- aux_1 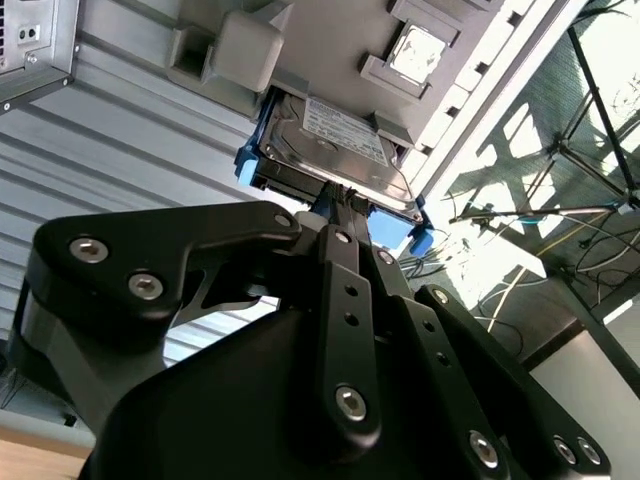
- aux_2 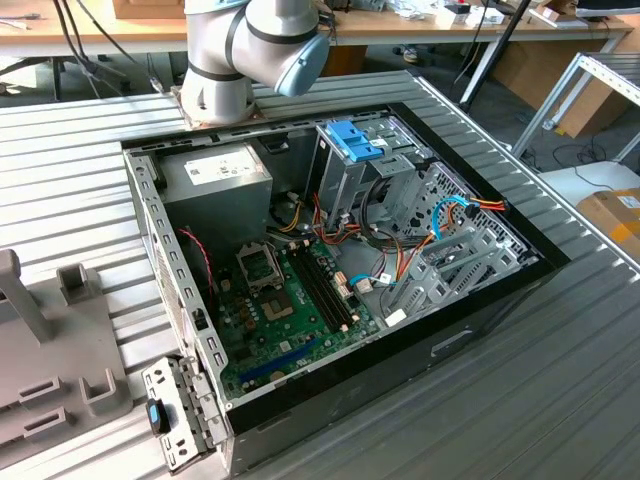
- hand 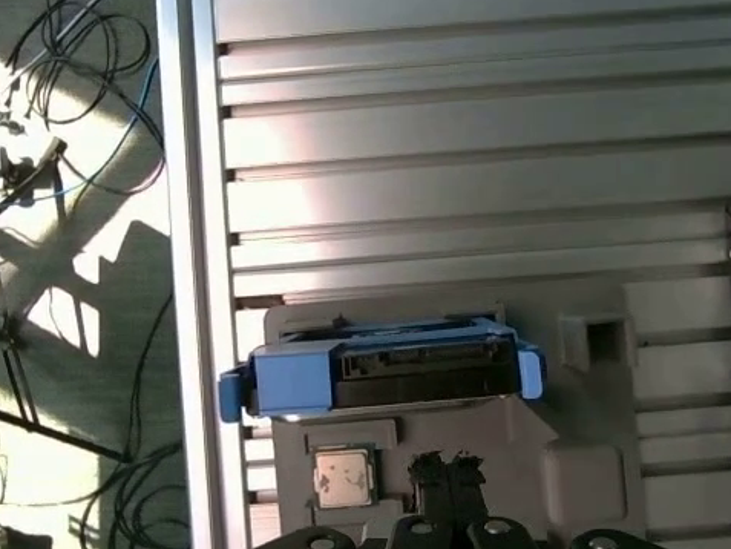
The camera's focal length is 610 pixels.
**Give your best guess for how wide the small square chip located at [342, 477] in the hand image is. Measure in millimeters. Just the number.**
35

